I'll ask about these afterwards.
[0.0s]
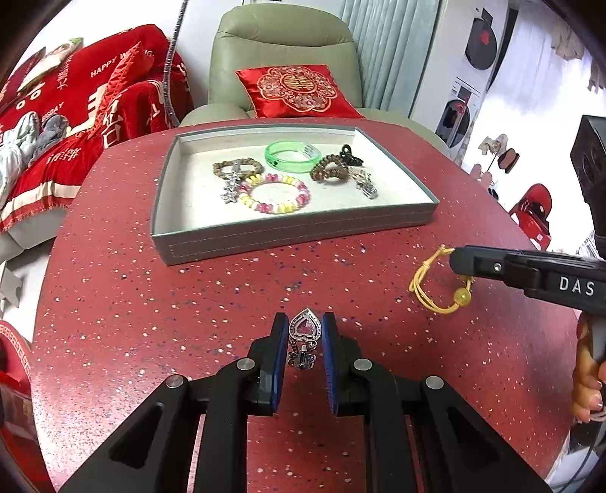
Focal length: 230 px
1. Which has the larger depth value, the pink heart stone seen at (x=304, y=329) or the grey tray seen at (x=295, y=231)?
The grey tray.
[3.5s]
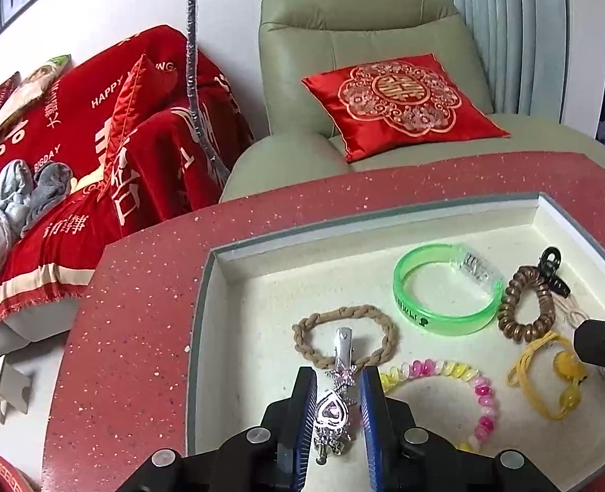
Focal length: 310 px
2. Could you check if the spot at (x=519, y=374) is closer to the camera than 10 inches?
Yes.
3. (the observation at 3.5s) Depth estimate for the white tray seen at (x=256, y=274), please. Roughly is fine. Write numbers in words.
Nine inches.
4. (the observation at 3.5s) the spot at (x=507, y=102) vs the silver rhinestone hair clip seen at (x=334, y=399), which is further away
The spot at (x=507, y=102).
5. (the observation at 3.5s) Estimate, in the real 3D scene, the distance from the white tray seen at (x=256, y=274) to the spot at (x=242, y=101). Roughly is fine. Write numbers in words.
Fifty-one inches.
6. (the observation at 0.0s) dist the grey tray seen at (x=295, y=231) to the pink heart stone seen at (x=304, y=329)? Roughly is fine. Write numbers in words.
Four inches.
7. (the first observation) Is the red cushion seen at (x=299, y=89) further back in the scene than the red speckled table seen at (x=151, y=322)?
Yes.
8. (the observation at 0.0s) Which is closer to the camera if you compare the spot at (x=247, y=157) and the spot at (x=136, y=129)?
The spot at (x=247, y=157).
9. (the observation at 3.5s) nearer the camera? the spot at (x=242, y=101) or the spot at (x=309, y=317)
The spot at (x=309, y=317).
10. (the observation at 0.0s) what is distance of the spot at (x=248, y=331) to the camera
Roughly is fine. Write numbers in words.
Six inches.
